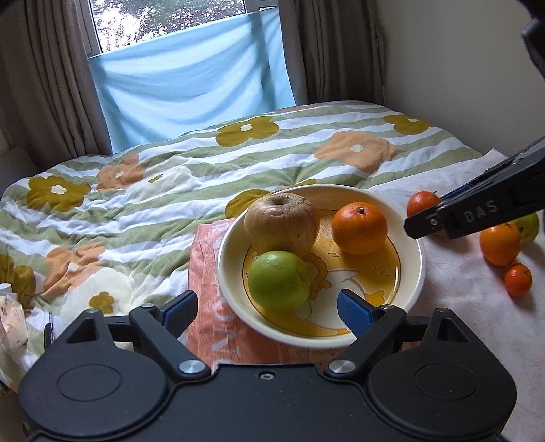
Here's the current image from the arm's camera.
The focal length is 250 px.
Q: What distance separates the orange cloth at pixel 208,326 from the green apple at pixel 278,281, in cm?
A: about 7.9 cm
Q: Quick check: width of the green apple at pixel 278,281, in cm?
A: about 5.1 cm
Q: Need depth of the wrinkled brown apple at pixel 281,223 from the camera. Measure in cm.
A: about 21.9 cm
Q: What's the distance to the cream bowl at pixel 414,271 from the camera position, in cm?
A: about 20.0 cm
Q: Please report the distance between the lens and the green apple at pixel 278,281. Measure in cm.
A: about 19.5 cm
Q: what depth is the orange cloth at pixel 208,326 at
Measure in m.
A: about 0.213 m
